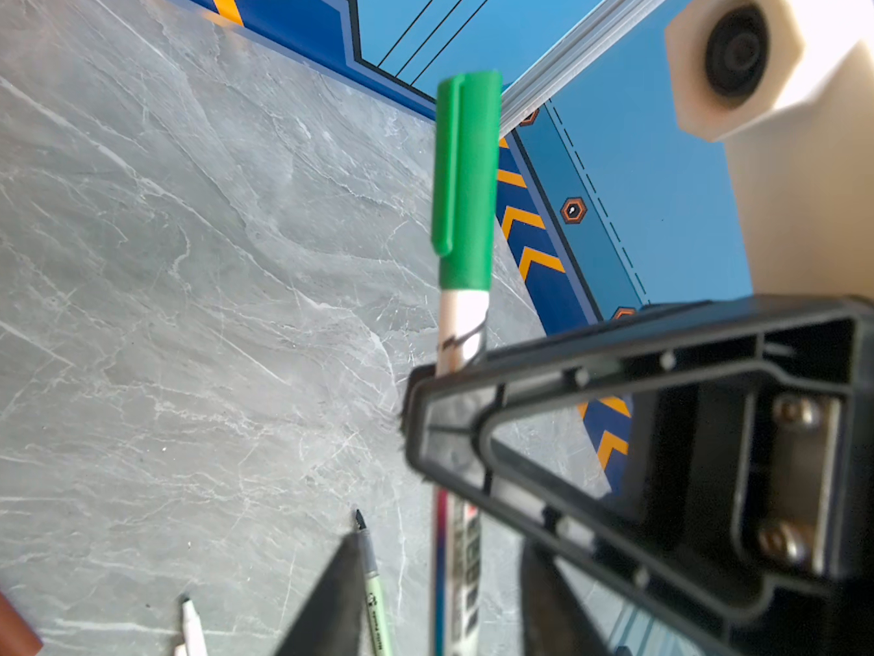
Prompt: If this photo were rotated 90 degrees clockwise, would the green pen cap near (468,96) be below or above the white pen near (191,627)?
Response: below

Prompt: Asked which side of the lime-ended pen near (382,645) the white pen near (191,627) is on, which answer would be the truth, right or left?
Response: left

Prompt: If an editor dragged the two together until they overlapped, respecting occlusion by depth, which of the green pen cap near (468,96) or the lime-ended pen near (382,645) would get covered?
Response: the lime-ended pen

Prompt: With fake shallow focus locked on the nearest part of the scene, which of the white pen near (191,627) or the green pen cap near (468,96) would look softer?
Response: the white pen

